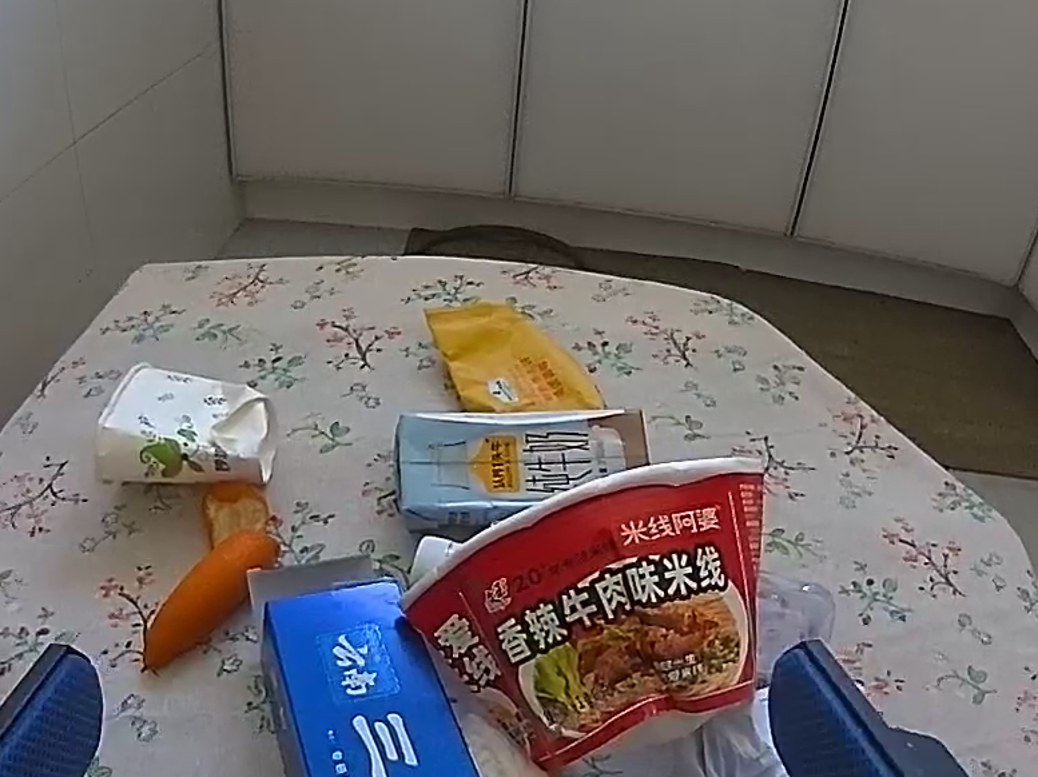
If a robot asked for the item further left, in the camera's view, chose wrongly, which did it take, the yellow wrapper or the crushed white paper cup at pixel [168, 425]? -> The yellow wrapper.
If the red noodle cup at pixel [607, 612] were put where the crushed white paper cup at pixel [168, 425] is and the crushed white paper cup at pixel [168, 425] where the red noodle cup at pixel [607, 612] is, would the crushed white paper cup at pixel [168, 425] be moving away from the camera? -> No.
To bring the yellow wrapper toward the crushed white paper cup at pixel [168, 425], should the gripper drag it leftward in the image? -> Yes.
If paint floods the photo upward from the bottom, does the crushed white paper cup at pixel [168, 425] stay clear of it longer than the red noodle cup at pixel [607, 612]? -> Yes.
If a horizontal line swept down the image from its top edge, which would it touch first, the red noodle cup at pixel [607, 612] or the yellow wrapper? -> The yellow wrapper.
